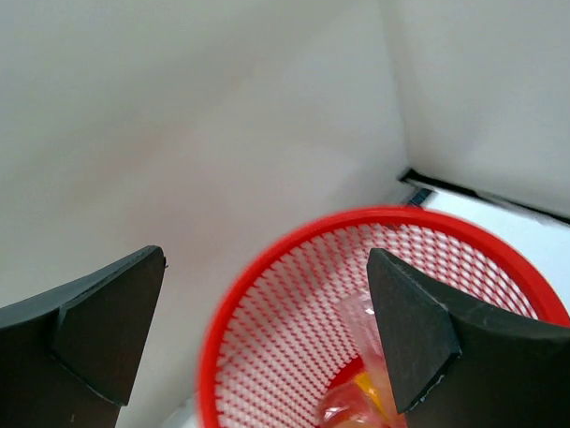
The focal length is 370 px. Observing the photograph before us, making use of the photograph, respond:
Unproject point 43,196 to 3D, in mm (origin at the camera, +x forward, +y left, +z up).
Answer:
(330, 222, 16)

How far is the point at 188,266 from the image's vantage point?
45.7 centimetres

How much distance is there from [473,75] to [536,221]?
0.226 m

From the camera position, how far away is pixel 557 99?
17.74 inches

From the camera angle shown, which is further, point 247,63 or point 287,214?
point 287,214

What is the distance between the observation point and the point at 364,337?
1.375 feet

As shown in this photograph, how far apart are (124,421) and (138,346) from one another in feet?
1.430

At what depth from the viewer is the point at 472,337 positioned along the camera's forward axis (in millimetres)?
70

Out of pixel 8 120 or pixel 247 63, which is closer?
pixel 8 120

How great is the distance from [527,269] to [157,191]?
13.58 inches

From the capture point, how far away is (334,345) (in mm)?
441

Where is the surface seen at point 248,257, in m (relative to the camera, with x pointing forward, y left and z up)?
(0.517, 0.051, -0.061)

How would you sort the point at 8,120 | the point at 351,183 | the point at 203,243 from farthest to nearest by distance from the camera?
the point at 351,183 > the point at 203,243 > the point at 8,120

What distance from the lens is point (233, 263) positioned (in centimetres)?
50.3

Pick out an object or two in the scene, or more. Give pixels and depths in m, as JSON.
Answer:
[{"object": "bin", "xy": [265, 296], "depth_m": 0.370}, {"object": "yellow cap", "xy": [369, 391], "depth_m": 0.389}]

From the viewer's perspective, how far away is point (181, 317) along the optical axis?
47.4 cm

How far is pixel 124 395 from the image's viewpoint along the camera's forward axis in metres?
0.113

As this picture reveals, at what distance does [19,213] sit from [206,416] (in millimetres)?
242
